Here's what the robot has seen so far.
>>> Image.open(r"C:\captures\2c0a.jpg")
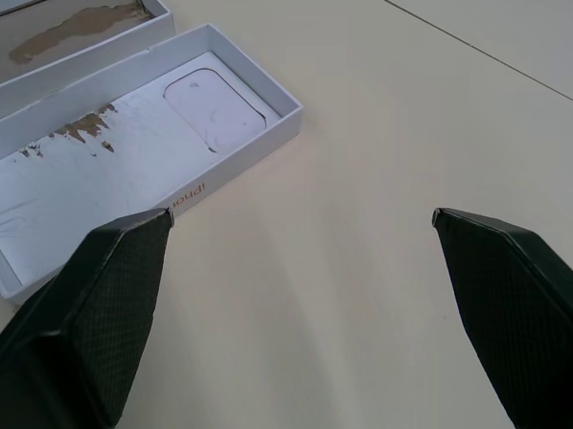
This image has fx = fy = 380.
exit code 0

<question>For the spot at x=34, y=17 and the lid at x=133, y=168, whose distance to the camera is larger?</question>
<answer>The spot at x=34, y=17 sits farther back.</answer>
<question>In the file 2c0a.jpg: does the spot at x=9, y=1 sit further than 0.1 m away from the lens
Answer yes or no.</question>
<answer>yes</answer>
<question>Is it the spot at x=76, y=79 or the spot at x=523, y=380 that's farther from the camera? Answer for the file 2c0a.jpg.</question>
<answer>The spot at x=76, y=79 is more distant.</answer>
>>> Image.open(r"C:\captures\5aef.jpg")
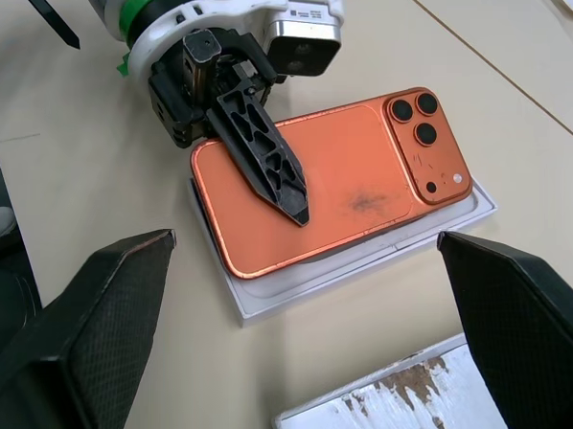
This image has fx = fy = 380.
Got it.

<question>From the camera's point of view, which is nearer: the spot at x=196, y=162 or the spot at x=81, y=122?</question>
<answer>I'd say the spot at x=196, y=162.</answer>
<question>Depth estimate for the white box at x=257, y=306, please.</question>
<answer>Approximately 0.218 m.</answer>
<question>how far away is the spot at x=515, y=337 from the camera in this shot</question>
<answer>Around 0.070 m.</answer>
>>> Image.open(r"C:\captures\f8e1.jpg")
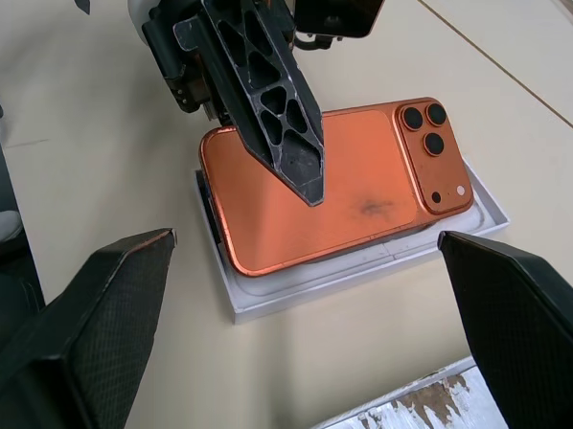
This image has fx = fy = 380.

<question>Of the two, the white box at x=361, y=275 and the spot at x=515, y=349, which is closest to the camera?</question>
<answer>The spot at x=515, y=349 sits closer.</answer>
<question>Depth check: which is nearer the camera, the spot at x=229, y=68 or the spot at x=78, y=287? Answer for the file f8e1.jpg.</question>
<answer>The spot at x=78, y=287, it seems.</answer>
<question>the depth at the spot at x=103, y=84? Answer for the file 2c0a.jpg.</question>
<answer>It's 0.235 m away.</answer>
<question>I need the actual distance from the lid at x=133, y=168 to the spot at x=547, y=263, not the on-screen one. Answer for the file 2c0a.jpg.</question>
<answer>Best guess: 0.221 m.</answer>
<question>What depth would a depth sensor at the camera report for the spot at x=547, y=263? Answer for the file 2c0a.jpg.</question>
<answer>The spot at x=547, y=263 sits about 0.065 m away.</answer>
